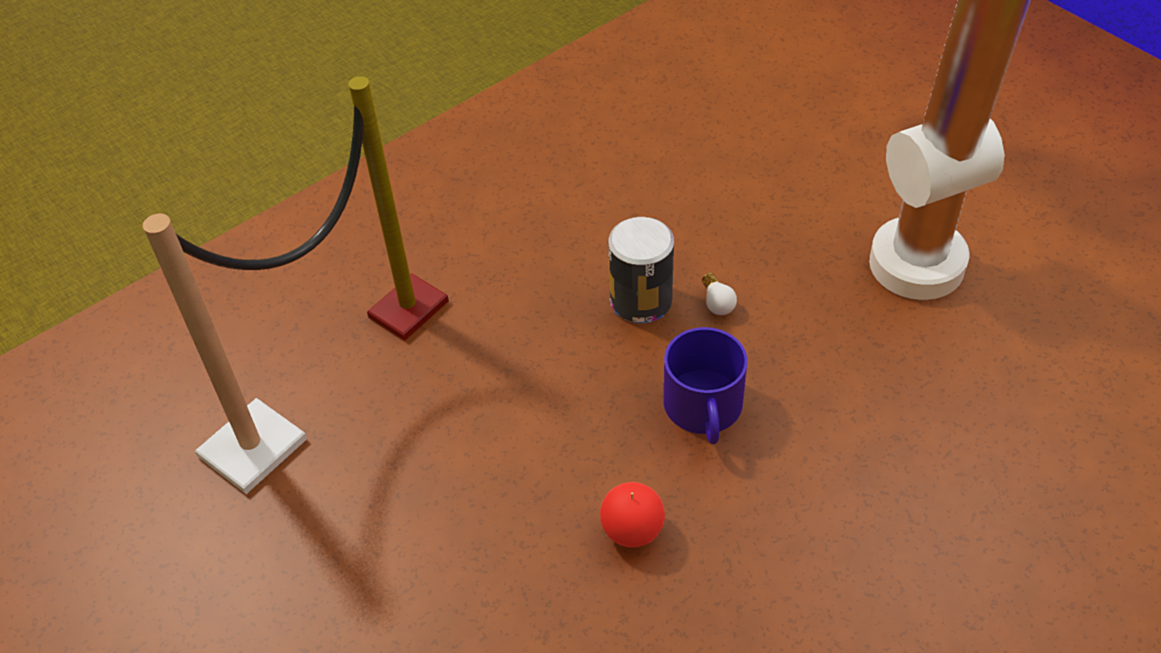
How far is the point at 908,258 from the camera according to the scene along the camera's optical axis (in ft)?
4.735

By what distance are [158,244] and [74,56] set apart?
85.82 inches

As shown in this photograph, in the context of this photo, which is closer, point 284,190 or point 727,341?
point 727,341

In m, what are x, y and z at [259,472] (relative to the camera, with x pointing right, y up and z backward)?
(-0.344, -0.157, -1.319)

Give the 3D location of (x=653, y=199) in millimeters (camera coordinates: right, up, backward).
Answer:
(94, 164, -1583)

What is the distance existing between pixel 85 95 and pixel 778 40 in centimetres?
184.3

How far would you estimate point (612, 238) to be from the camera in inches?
54.65

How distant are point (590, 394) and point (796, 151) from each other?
0.481 metres

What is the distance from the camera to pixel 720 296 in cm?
142.8

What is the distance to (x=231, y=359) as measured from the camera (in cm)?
143.8

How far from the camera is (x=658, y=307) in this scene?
1.431m

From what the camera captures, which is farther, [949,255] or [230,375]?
[949,255]

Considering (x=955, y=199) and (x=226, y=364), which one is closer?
(x=226, y=364)

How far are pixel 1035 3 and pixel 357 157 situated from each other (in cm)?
110.2

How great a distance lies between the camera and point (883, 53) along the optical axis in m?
1.754

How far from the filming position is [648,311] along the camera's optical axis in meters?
1.430

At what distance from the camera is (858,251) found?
1511 mm
